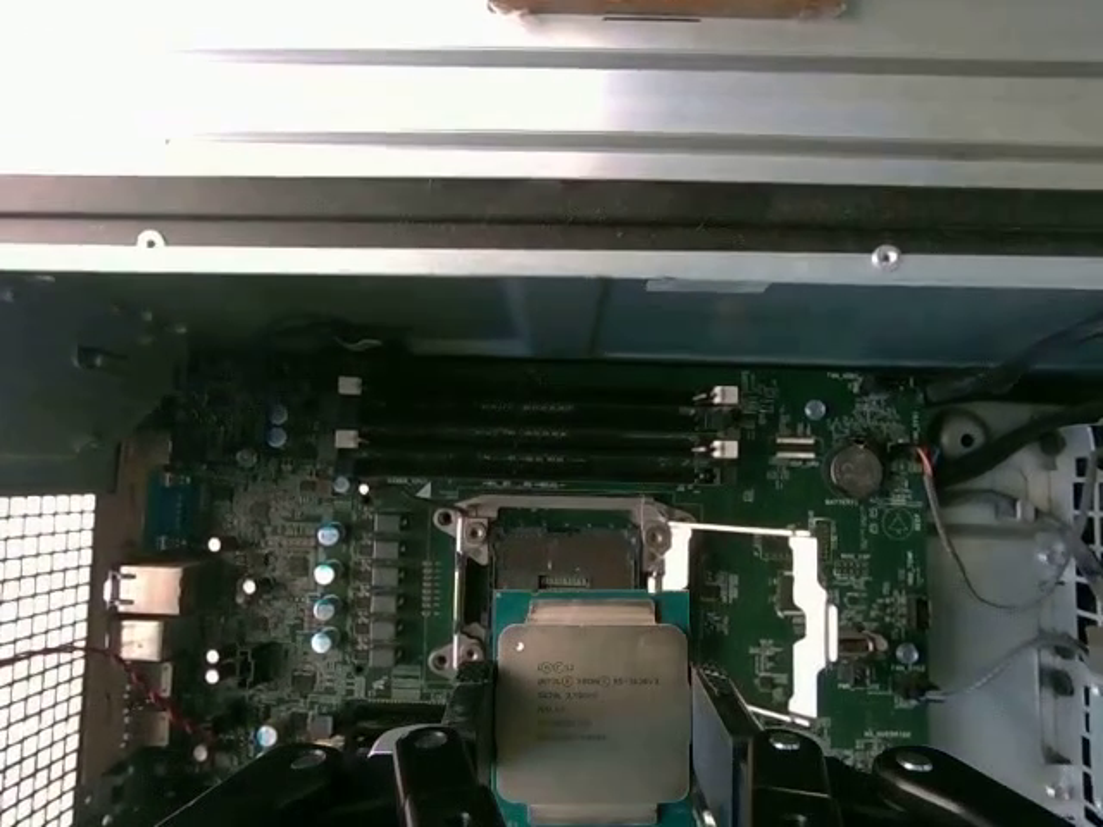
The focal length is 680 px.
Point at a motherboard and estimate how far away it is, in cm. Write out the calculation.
Location: (354, 503)
Endpoints: (131, 568), (924, 551)
Size in pixels = sqrt((924 - 131)^2 + (568 - 551)^2) = 793 px
True size: about 29.8 cm
Distance = focal length * true size / size in pixels = 680 * 29.8 / 793 = 25.6 cm
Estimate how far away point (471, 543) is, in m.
0.264
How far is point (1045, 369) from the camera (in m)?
0.268
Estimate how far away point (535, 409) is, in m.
0.271
